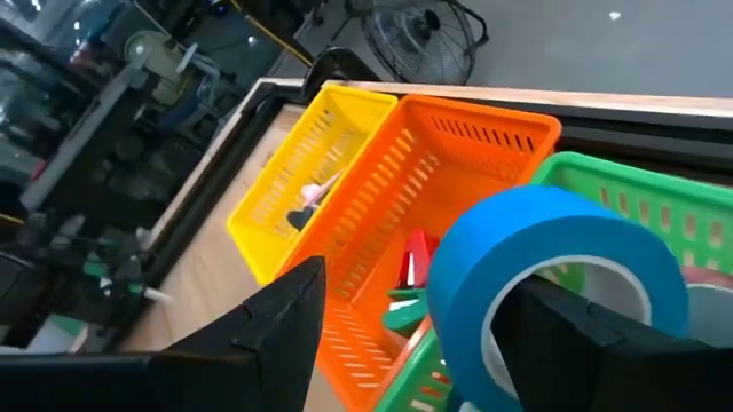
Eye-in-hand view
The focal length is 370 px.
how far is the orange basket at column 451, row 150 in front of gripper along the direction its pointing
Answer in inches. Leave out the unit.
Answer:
5.8
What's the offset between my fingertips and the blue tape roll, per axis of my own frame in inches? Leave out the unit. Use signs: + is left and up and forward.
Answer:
-0.9, +0.9, -0.9
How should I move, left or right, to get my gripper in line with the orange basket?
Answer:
right
